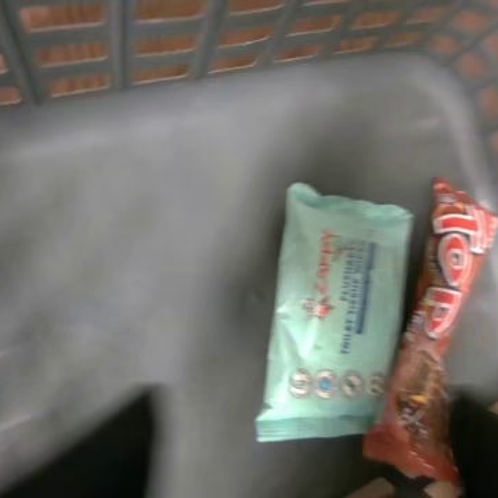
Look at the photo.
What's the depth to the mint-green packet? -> approximately 24.2 cm
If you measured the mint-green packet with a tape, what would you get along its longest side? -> approximately 12.5 cm
